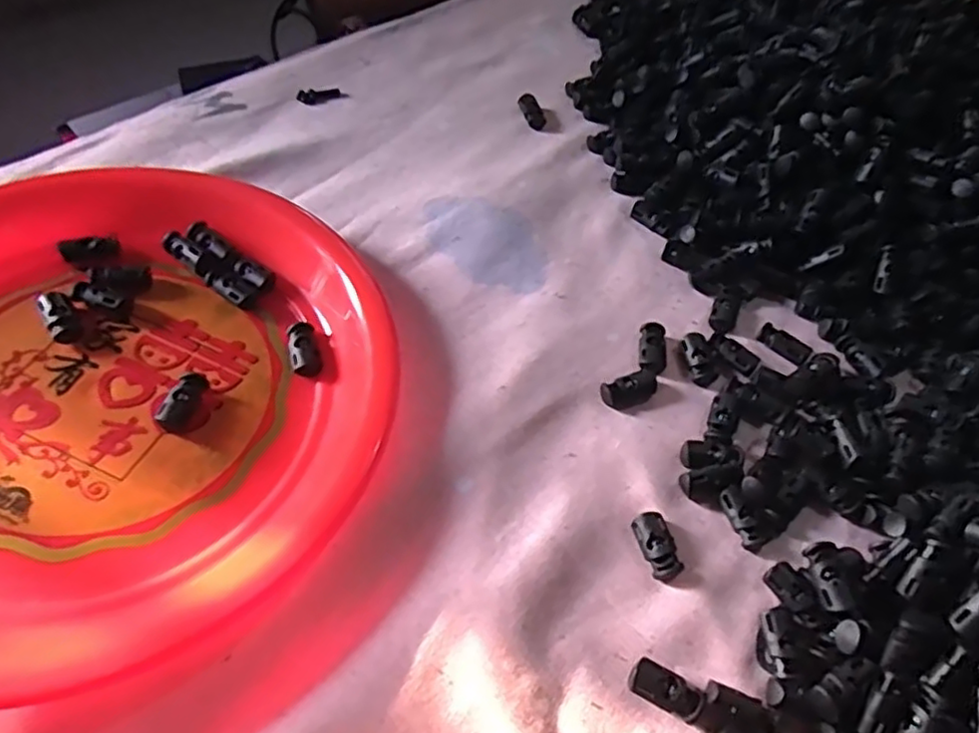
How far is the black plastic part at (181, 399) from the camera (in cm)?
29.7
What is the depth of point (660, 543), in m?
0.28
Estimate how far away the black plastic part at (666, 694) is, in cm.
25.2
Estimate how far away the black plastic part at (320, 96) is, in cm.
45.6
